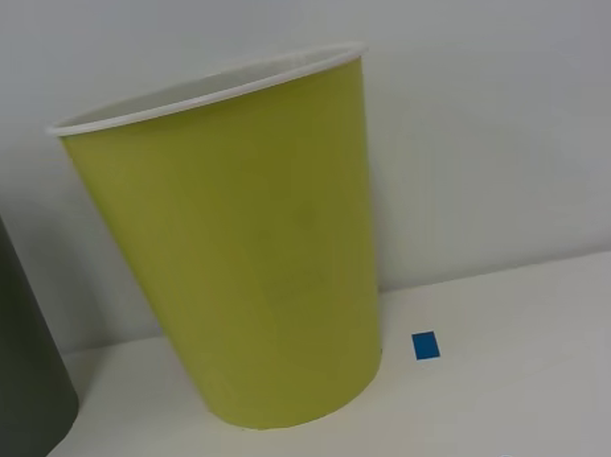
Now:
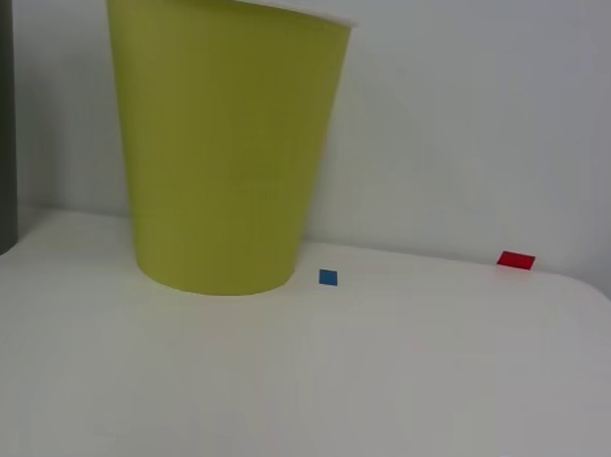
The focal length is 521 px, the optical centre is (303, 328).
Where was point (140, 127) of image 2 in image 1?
[152, 275]
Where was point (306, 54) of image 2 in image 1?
[314, 126]
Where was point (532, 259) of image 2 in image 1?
out of view
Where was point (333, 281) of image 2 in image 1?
[432, 351]
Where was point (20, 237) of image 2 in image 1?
[83, 400]
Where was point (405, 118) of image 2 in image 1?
[459, 117]
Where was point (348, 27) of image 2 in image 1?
[356, 58]
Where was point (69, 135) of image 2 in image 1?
[99, 269]
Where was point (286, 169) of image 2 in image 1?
[335, 262]
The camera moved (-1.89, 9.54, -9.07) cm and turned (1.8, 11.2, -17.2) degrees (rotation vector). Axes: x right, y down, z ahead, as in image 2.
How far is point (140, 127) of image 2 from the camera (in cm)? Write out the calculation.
In image 1: (152, 275)
Lens distortion: small
Corrected for the turn = (152, 275) rotated by (-1.8, -11.2, 17.2) degrees = (58, 227)
Disparity in y = 227 - 127 = 100 px
Pixels from centre = 227 - 328 = -101 px
Depth = (focal length · move down - pixels from centre · move ahead) / disparity = (521 · 9.54 - (-101) · (-9.07)) / 100 = (4970.34 - 916.07) / 100 = 4054.27 / 100 = 40.5 cm
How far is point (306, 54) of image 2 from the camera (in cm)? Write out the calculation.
In image 1: (314, 126)
Lens distortion: small
Corrected for the turn = (314, 126) rotated by (-1.8, -11.2, 17.2) degrees = (270, 141)
Disparity in y = 141 - 54 = 87 px
Pixels from centre = 141 - 328 = -187 px
Depth = (focal length · move down - pixels from centre · move ahead) / disparity = (521 · 9.54 - (-187) · (-9.07)) / 87 = (4970.34 - 1696.09) / 87 = 3274.25 / 87 = 37.6 cm
